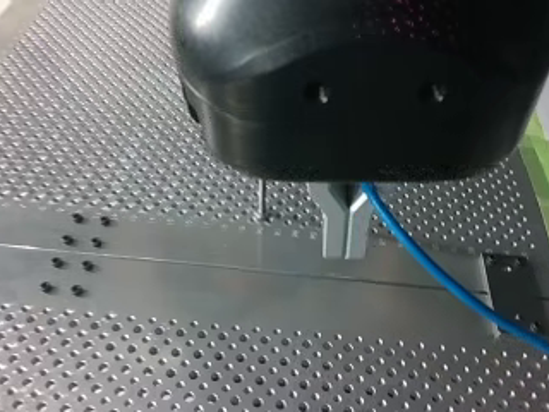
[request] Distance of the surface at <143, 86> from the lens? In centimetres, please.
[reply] ~75.1cm
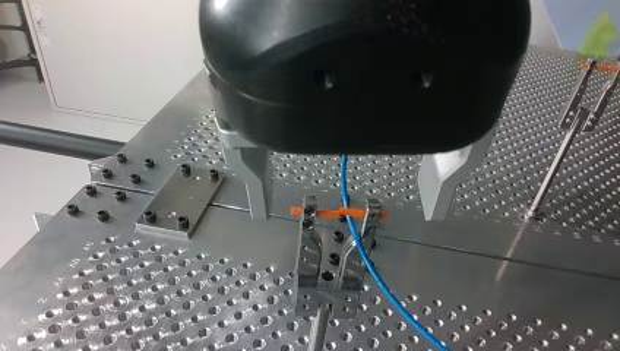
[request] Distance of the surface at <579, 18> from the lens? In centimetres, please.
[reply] ~102.3cm
